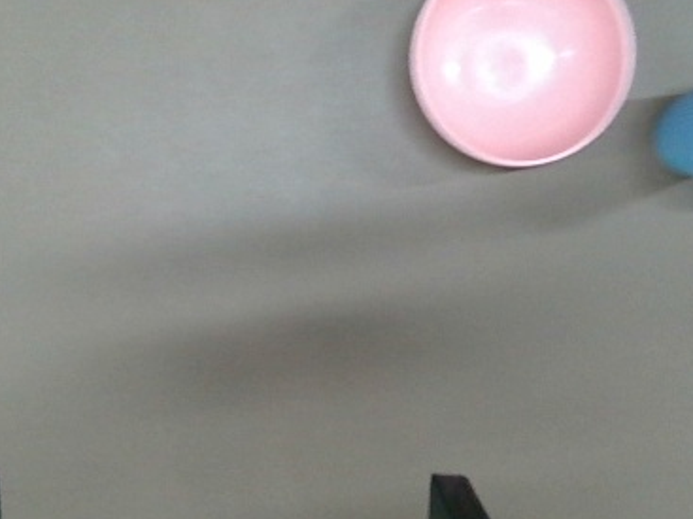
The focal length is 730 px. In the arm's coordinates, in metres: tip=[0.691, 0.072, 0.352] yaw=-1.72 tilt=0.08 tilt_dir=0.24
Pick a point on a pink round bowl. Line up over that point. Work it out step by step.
Pink round bowl: pixel (522, 40)
Going straight down, the gripper lands at: (264, 286)
Error right in the picture ≈ 0.175 m
Error up in the picture ≈ 0.166 m
Picture right, in the arm's axes = (cos(yaw), sin(yaw)) = (cos(-1.72), sin(-1.72)) = (-0.149, -0.989)
Picture up, in the arm's axes = (-sin(yaw), cos(yaw)) = (0.989, -0.149)
Move = error right × picture right + error up × picture up = 0.175 × (-0.149, -0.989) + 0.166 × (0.989, -0.149) = (0.138, -0.198) m
New position = tip + move = (0.691, 0.072) + (0.138, -0.198) = (0.829, -0.126) m
Distance to move = √(0.138² + (-0.198)²) = 0.241 m
Lined up before moving (within 0.02 m)? 0.241 ≥ 0.02, so no
